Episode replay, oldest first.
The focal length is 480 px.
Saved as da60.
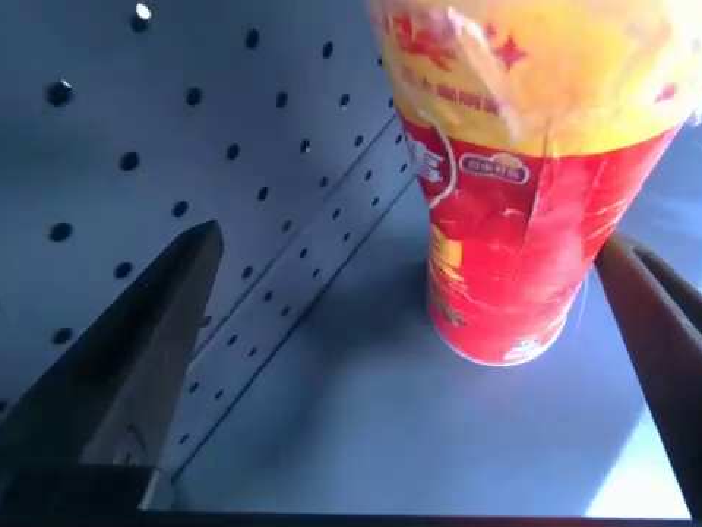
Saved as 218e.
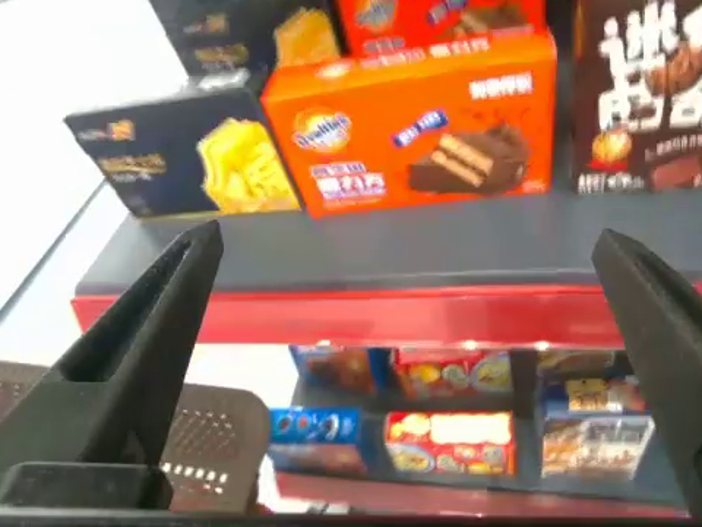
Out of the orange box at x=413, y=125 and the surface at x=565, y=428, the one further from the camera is the surface at x=565, y=428.
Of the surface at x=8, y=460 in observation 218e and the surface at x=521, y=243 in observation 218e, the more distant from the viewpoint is the surface at x=521, y=243 in observation 218e.
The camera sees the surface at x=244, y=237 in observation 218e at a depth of 0.377 m.
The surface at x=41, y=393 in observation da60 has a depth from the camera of 0.076 m.
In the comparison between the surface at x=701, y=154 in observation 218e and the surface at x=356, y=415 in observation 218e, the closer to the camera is the surface at x=701, y=154 in observation 218e.
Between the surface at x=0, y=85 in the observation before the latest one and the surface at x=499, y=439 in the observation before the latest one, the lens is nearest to the surface at x=0, y=85 in the observation before the latest one.
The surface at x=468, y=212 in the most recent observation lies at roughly 0.326 m from the camera.
